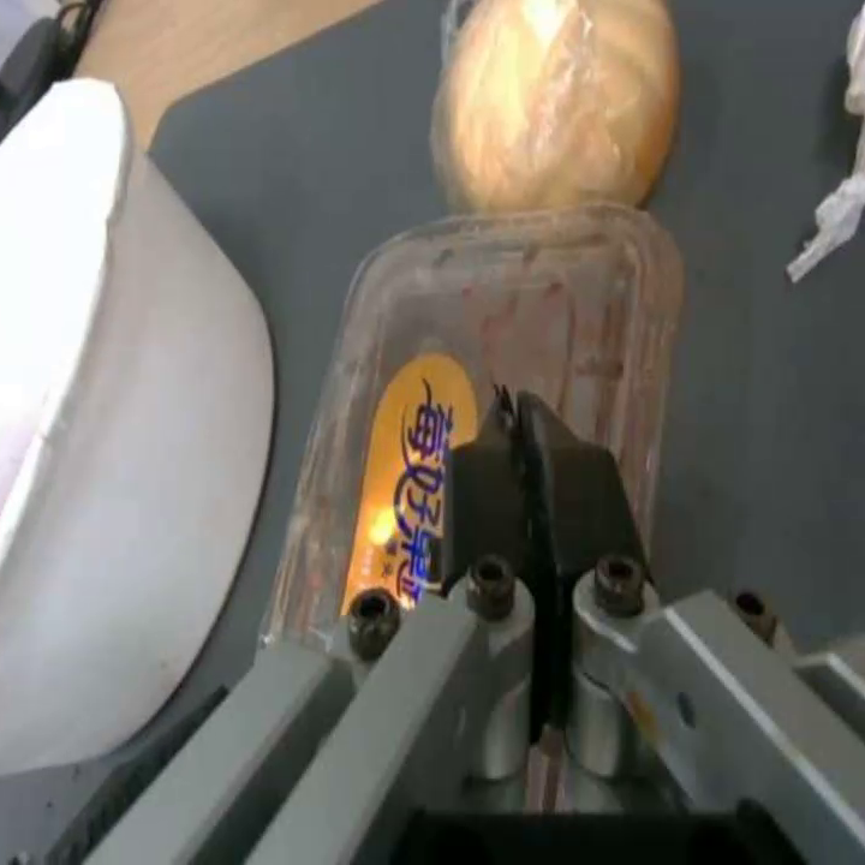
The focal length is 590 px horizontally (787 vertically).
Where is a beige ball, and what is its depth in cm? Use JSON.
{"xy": [555, 112], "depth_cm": 16.9}
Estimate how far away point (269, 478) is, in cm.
25.2
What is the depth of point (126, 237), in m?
0.189
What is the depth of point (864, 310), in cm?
15.0
